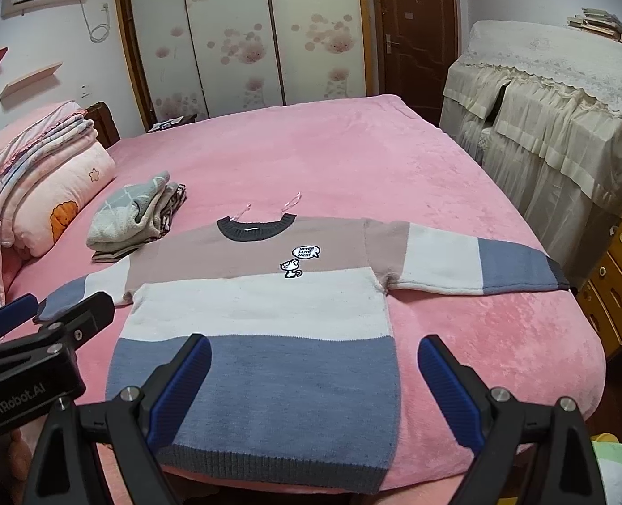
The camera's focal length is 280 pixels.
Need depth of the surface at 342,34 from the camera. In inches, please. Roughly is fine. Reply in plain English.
From where the picture was taken, the surface at 342,34 is about 65 in away.

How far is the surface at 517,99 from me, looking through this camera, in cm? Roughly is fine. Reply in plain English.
The distance between the lens and the surface at 517,99 is 87 cm.

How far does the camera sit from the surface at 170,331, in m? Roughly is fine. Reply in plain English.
From the viewpoint of this photo, the surface at 170,331 is 0.39 m away.

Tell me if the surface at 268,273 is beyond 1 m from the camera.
No.

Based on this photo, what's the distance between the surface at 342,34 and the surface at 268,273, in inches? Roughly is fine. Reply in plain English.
Measured point to point, the surface at 342,34 and the surface at 268,273 are 85 in apart.

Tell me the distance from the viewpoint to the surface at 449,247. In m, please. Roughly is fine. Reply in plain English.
The range from the camera to the surface at 449,247 is 0.46 m.

